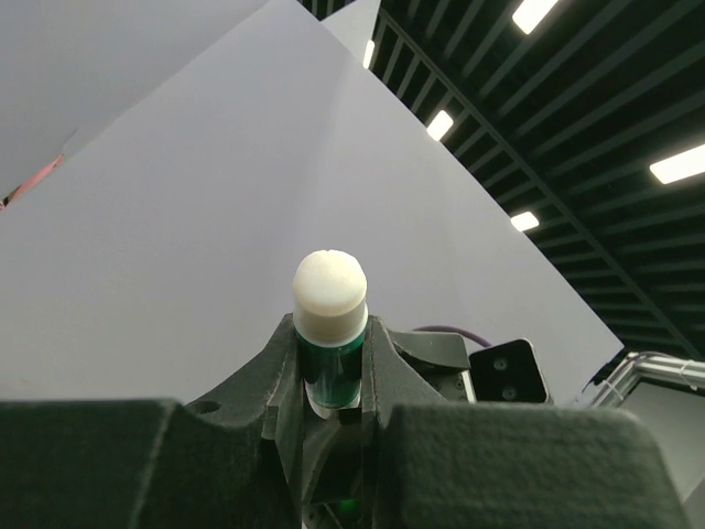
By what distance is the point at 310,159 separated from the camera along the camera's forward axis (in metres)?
0.837

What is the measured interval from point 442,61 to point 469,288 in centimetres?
214.5

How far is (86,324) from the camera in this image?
780 mm

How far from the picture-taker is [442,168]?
0.857 meters

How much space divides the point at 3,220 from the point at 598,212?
263.7 cm

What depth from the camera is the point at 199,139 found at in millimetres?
823

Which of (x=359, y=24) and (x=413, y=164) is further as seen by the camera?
(x=359, y=24)

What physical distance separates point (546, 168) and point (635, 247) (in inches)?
26.72

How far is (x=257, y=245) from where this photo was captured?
818 millimetres

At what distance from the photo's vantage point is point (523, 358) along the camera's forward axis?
10.07 inches

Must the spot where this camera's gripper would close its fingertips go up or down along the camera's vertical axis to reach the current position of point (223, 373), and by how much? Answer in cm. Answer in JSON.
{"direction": "down", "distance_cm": 17.1}

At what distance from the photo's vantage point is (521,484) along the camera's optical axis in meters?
0.030

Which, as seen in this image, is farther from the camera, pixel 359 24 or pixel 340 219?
pixel 359 24

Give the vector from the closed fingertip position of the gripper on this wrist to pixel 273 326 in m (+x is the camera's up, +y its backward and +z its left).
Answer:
(-0.088, -0.660, 0.148)

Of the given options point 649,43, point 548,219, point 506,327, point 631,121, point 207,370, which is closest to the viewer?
point 207,370

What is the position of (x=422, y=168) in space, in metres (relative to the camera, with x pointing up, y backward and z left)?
(0.201, -0.854, -0.131)

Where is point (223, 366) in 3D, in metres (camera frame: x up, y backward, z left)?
(-0.178, -0.796, 0.246)

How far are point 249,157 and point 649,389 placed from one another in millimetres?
3636

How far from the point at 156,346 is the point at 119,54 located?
50.8 centimetres

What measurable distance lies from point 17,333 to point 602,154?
241.2 cm

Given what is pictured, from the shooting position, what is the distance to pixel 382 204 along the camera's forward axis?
843 millimetres

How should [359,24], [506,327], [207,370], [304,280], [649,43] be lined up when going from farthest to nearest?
[649,43] > [359,24] > [506,327] > [207,370] > [304,280]

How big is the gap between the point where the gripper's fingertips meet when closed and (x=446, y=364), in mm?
104

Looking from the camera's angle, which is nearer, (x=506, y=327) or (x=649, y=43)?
(x=506, y=327)

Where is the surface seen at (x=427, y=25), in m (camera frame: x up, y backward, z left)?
(1.420, -2.494, -0.418)

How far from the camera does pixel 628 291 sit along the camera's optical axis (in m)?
2.754

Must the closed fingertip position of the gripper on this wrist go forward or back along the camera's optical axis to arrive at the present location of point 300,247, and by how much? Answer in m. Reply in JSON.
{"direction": "forward", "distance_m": 0.675}
